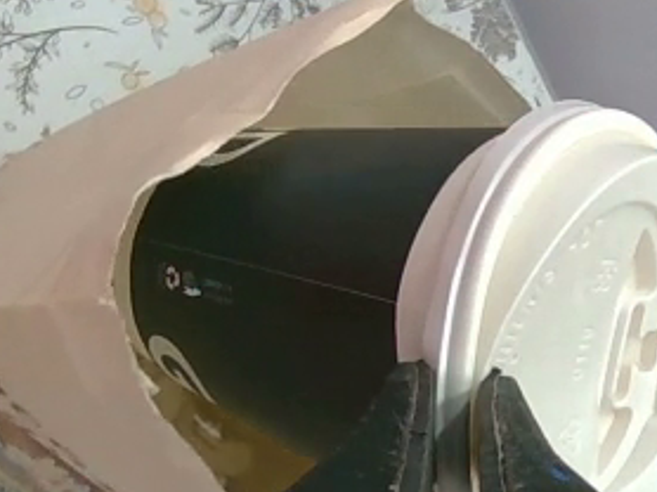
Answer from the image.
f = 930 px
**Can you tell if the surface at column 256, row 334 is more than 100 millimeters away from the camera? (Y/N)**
Y.

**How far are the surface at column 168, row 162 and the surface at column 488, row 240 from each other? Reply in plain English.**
About 85 millimeters.

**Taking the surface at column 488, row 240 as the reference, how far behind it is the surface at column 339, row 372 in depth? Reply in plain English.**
31 millimeters more distance.

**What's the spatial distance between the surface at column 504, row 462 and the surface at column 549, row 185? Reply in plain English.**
About 61 millimeters.

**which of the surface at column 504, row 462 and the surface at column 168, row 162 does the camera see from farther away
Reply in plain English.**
The surface at column 168, row 162, I'd say.

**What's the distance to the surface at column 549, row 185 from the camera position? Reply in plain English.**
Around 146 millimeters.

